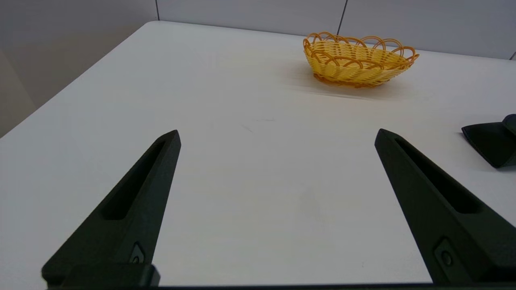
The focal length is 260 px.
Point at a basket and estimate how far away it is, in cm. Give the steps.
Location: (375, 69)
Opposite edges: (305, 56), (410, 65)
Span in pixels = √((410 − 305)² + (65 − 56)²) = 105 px
Actual span ≈ 15.9 cm
Distance = focal length × actual span / span in pixels = 260 × 15.9 / 105 = 39.4 cm
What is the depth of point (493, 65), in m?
0.55
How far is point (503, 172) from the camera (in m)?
0.29
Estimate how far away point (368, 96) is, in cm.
40.1
